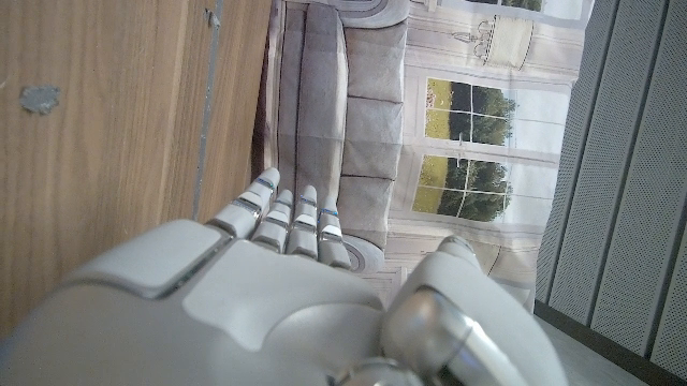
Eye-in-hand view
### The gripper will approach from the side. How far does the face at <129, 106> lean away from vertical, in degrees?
90°

